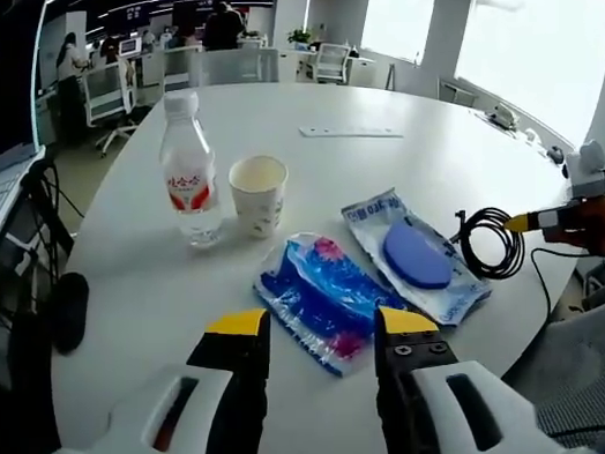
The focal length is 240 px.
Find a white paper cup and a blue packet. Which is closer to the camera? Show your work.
White paper cup: pixel (258, 178), depth ≈ 29.5 cm
Blue packet: pixel (313, 288), depth ≈ 22.5 cm
Comparison: 22.5 < 29.5
Closer: blue packet
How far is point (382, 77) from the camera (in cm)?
341.2
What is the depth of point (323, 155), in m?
0.487
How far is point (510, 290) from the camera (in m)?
0.266
